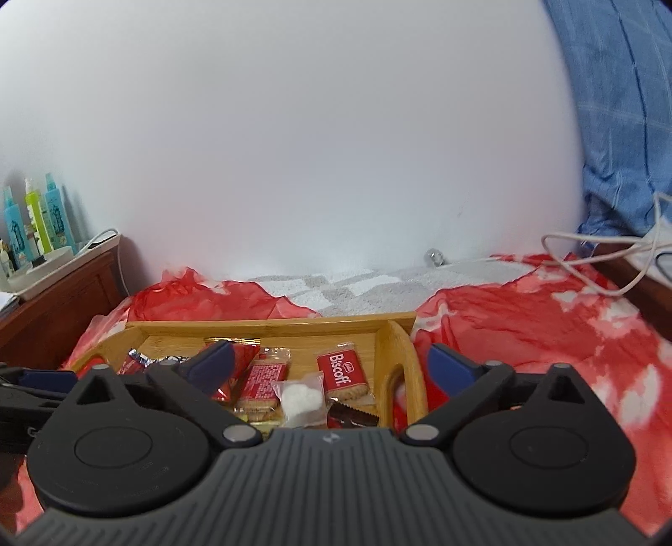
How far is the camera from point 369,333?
1.040 ft

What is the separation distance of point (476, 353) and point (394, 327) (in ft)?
0.280

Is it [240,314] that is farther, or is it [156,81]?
[156,81]

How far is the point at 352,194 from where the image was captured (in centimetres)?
52.2

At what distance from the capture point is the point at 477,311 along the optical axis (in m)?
0.342

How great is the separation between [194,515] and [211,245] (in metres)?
0.603

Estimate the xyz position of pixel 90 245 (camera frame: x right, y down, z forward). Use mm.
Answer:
(-517, -47, 520)

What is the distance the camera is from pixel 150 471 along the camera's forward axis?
0.130 ft

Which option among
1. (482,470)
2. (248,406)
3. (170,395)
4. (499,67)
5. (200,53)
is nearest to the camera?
(482,470)

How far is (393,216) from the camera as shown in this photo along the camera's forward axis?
52.8 cm

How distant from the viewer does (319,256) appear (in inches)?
22.50

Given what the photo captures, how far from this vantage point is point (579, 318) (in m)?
0.287

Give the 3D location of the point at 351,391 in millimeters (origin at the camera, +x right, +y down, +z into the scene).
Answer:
(15, 99, 237)

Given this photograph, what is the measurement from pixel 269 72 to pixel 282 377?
471mm

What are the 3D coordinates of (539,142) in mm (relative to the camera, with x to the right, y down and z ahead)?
(367, -222, 434)

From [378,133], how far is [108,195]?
1.963 feet

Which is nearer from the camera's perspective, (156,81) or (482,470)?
(482,470)

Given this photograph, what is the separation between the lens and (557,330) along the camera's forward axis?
277 mm

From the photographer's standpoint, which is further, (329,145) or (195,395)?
(329,145)

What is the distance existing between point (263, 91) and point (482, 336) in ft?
1.608

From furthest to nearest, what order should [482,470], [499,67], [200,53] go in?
1. [200,53]
2. [499,67]
3. [482,470]

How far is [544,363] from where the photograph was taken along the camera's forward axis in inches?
9.26

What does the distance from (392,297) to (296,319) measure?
0.146 m
